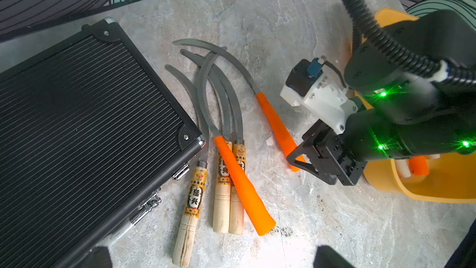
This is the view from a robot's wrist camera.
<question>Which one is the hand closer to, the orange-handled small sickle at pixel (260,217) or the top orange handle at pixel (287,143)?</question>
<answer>orange-handled small sickle</answer>
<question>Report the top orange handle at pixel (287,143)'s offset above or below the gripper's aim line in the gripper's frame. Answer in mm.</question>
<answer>87 down</answer>
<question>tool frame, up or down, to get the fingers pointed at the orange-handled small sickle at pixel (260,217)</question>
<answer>down</answer>
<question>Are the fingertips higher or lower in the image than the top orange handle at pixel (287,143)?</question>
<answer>lower</answer>
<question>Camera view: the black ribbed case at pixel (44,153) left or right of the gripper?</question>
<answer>left</answer>
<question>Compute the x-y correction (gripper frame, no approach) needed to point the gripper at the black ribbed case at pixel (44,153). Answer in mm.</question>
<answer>181 left; 31 down</answer>
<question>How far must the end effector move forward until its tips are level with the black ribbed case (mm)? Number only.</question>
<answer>132</answer>
